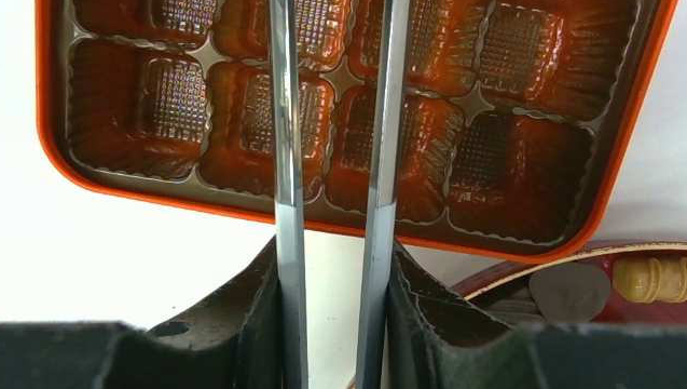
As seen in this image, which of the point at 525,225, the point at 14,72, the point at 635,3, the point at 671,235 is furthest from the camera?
the point at 671,235

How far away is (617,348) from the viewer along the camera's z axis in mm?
34

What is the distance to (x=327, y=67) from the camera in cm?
18.3

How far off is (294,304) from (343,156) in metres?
0.098

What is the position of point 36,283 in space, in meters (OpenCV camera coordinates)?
(-0.147, 0.043, 0.221)

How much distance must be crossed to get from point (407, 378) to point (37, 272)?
215mm

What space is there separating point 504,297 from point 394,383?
13.2 centimetres

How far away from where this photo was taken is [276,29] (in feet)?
0.296

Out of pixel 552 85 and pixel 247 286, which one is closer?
pixel 247 286

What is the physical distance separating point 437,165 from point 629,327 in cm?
13.2

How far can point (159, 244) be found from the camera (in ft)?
0.707

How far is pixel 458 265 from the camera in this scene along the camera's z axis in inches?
8.54

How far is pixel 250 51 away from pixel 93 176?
6.6 cm

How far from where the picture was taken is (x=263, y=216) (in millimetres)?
151

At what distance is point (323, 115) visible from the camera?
0.616 feet

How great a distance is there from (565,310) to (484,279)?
0.038 meters

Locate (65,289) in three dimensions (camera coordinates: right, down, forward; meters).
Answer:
(-0.133, 0.045, 0.222)

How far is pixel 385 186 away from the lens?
0.312 feet

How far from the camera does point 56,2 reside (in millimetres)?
135

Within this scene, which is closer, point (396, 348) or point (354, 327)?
point (396, 348)

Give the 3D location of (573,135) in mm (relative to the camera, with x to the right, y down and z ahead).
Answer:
(77, -20, 156)

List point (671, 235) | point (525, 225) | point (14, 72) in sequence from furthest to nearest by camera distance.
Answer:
point (671, 235)
point (14, 72)
point (525, 225)

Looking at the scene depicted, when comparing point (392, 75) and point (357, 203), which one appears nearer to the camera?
point (392, 75)
